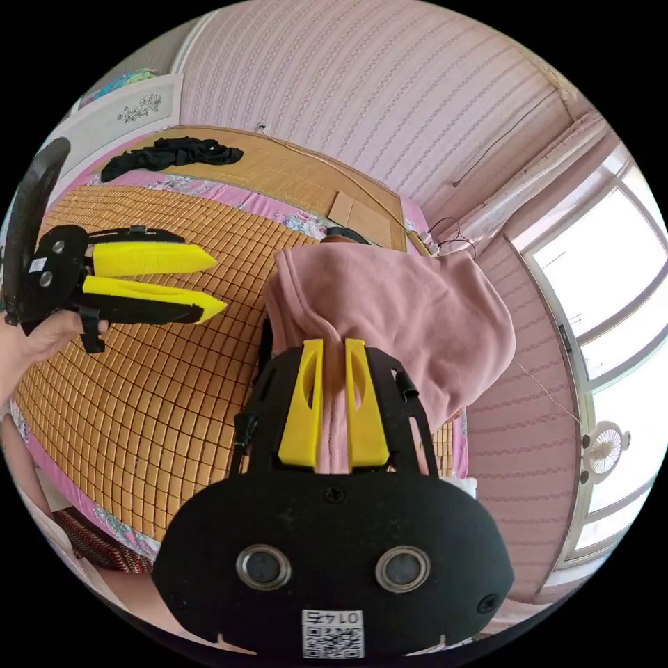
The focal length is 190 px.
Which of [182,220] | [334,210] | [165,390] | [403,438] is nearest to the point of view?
[403,438]

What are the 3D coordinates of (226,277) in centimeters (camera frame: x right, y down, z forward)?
(-23.9, -13.9, 37.8)

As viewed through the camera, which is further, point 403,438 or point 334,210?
point 334,210

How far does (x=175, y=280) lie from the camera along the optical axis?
12.63 inches

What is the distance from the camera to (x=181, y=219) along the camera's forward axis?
0.387 metres

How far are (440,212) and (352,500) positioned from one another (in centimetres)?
165.0

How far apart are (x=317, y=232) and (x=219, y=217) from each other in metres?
0.306

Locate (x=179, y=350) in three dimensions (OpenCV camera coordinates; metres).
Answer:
(-0.291, 0.018, 0.297)

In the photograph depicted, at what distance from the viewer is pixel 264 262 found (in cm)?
43.2

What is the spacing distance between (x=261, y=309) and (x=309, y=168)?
910mm

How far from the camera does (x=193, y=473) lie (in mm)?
231

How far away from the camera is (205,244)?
1.281 feet

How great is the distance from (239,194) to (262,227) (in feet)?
0.705

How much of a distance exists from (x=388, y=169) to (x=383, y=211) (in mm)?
466

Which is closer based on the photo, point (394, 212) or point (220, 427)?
point (220, 427)

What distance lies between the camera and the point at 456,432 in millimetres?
465

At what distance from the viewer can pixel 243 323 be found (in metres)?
0.359

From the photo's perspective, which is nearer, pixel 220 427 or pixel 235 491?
pixel 235 491

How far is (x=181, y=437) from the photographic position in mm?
247

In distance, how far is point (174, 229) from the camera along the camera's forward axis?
0.368 m

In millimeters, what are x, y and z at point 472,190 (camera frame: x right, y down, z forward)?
(958, -1041, 887)

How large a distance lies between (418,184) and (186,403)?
159.2 centimetres

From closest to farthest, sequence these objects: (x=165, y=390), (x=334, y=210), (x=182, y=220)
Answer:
(x=165, y=390), (x=182, y=220), (x=334, y=210)
